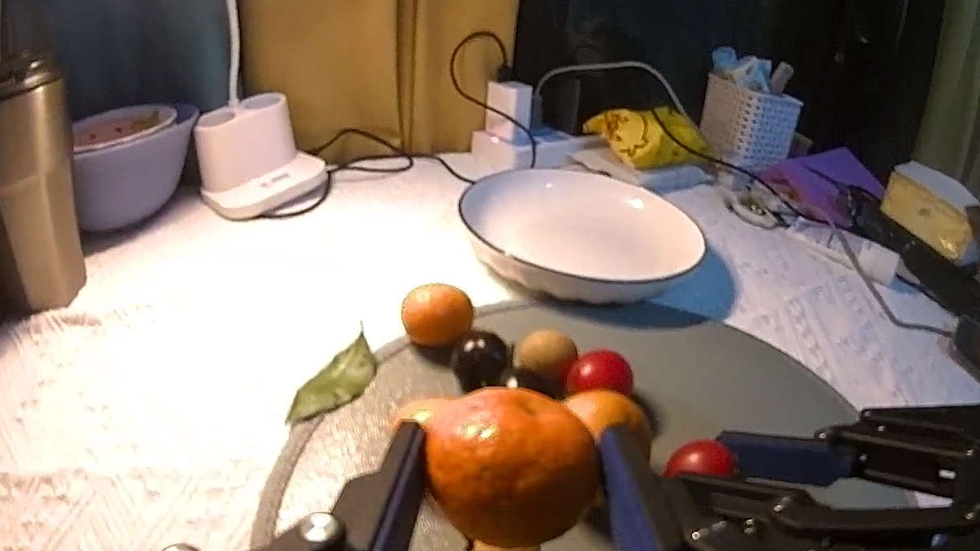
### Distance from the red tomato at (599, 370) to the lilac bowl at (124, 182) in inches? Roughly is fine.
14 in

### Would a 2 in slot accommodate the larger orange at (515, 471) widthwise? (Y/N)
Y

